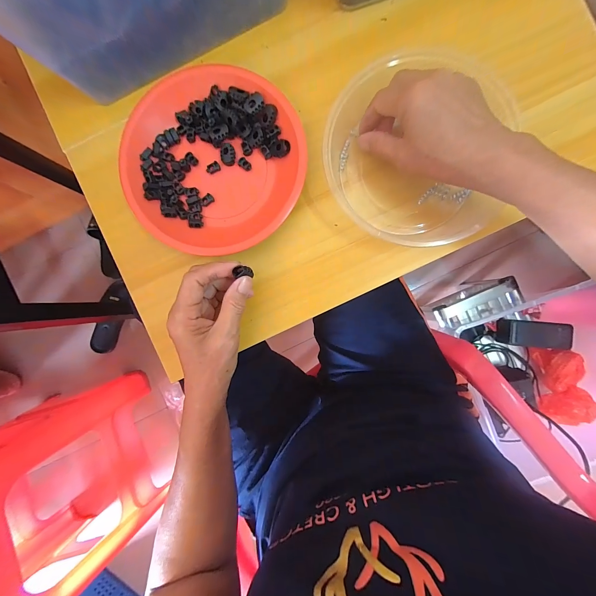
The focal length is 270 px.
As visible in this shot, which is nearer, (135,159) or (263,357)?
(135,159)

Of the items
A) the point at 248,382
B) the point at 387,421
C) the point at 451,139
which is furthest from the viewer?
the point at 248,382

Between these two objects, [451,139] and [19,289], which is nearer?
[451,139]

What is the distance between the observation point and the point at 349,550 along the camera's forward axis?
0.197 metres

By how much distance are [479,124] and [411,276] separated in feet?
2.029

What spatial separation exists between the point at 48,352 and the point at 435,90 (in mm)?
1177

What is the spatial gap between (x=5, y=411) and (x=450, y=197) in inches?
52.22

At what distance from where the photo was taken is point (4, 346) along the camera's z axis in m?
0.850

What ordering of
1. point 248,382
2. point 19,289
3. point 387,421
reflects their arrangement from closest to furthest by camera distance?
point 387,421, point 248,382, point 19,289

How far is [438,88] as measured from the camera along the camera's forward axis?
214mm

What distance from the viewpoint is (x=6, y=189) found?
65.5 cm

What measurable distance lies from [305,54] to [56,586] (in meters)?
0.974

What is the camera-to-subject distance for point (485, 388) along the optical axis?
1.160ft

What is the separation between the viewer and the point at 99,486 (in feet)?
3.035

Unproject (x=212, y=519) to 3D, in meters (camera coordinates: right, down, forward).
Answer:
(-0.089, 0.231, 0.284)

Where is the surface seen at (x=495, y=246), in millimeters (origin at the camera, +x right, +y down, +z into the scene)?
(552, -145, 760)

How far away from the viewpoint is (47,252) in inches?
33.73

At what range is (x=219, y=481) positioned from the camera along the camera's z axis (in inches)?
11.45

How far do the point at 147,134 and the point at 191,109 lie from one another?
0.181 feet

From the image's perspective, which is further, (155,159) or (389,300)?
(389,300)

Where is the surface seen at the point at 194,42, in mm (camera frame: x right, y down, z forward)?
(-113, -280, 297)

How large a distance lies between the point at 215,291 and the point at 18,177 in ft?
2.489

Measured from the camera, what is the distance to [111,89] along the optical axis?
303 mm
